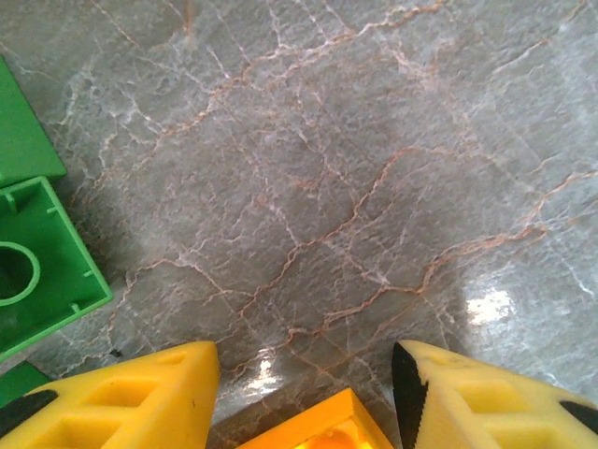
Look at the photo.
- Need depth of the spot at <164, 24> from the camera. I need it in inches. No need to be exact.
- 3 inches
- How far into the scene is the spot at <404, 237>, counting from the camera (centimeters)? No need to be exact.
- 9 centimeters
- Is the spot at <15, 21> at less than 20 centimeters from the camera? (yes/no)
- yes
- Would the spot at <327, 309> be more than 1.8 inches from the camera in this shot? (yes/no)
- yes
